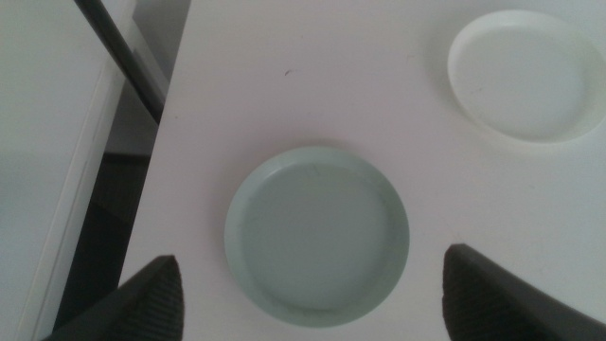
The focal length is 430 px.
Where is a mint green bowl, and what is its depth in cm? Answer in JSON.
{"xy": [318, 233], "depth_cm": 44.6}
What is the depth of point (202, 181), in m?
0.476
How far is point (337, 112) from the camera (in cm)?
50.6
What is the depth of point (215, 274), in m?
0.435
